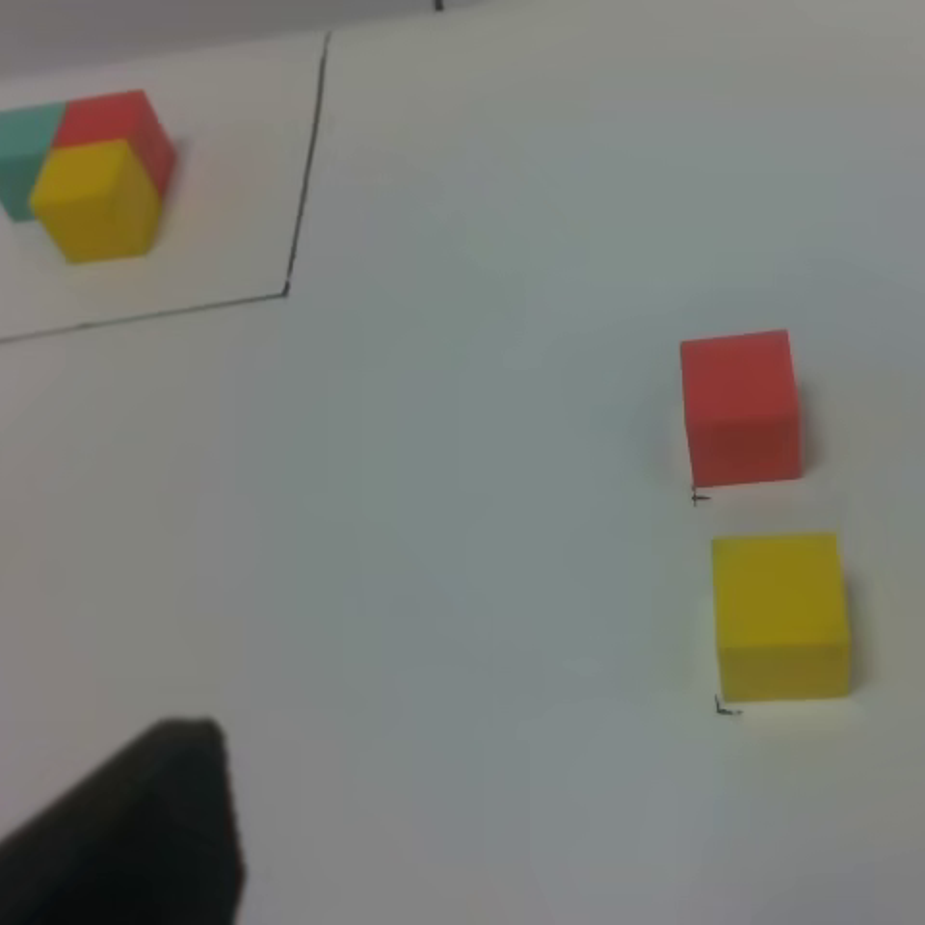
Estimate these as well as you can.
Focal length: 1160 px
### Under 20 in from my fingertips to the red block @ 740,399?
Yes

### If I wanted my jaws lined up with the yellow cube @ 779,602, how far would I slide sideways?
Approximately 5.6 cm right.

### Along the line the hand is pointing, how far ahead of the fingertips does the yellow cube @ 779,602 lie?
Roughly 21.7 cm ahead of the tips.

